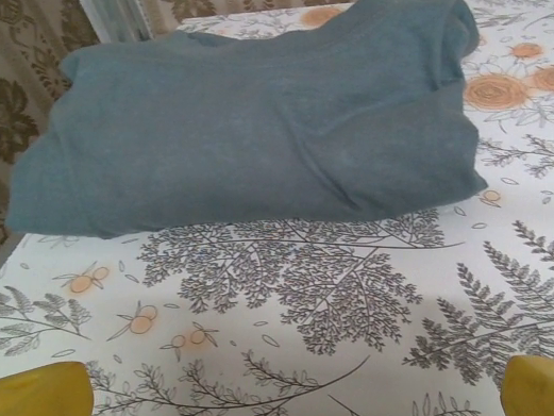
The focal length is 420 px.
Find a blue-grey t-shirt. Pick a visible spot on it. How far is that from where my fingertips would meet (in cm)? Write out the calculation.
Where the fingertips would meet: at (295, 377), depth ≈ 9.4 cm
Blue-grey t-shirt: at (252, 119), depth ≈ 20.6 cm
Ahead = object depth − fingertip depth = 20.6 − 9.4 = 11.2 cm
Right of the fingertips ≈ -1.9 cm
Down from the fingertips ≈ -8.7 cm
Straight-line distance = √(ahead² + right² + down²) = √(11.2² + (-1.9)² + (-8.7)²) = 14.3 cm
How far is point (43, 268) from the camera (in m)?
0.227
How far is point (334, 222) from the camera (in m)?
0.214
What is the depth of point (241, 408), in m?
0.161
